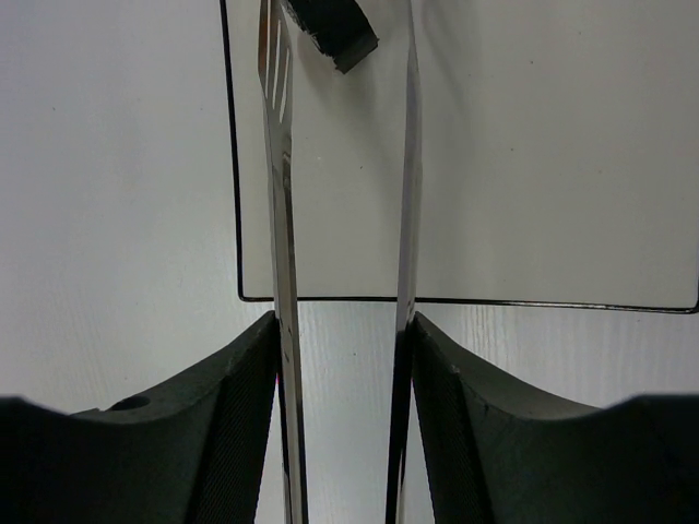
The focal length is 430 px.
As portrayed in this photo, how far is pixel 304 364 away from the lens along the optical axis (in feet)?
0.81

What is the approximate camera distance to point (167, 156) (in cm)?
23.6

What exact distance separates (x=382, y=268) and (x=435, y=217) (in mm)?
37

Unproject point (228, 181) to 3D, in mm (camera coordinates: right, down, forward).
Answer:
(-65, -44, 232)

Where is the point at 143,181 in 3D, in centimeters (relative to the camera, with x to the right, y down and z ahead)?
(-11.6, -4.6, 24.2)

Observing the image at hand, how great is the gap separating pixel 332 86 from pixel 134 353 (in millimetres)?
201

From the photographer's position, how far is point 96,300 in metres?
0.27

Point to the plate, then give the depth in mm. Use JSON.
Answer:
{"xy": [524, 164], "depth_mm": 199}

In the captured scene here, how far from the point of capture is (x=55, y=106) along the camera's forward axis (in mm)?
242

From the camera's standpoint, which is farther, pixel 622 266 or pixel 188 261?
pixel 188 261

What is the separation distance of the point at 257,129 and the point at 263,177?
0.02 meters

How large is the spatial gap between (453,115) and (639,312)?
134 millimetres

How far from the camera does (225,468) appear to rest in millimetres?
82

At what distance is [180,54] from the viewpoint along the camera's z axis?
0.22 m

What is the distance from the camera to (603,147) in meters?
0.19

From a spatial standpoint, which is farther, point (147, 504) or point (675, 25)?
point (675, 25)

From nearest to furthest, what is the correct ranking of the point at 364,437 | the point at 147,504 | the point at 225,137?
the point at 147,504 → the point at 225,137 → the point at 364,437

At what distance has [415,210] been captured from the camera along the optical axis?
0.21 metres
